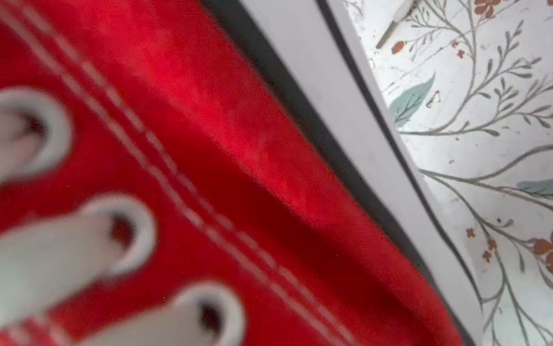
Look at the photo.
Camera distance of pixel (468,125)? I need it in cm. 18.6 centimeters
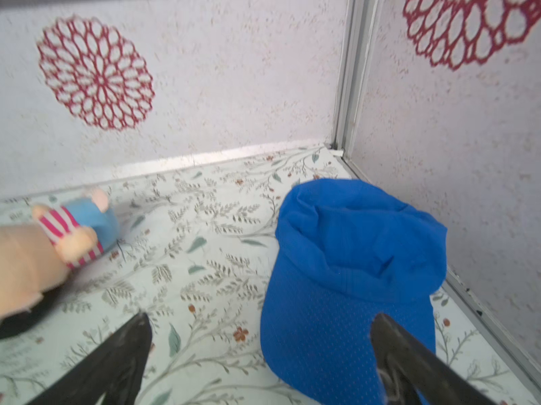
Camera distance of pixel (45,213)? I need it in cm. 27.3 centimeters
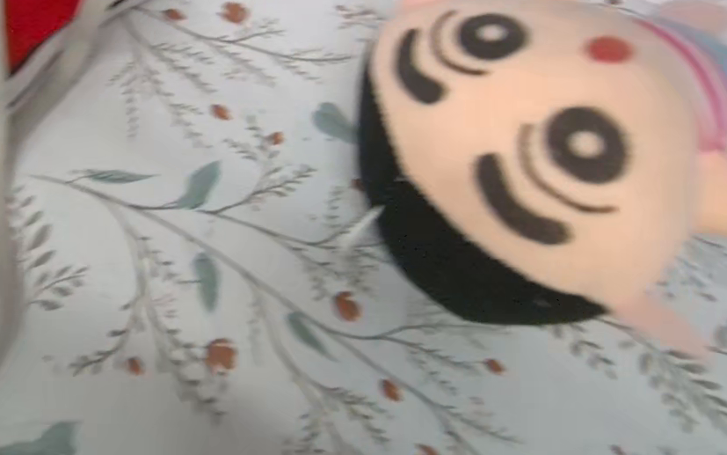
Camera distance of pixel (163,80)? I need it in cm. 25.8 centimeters
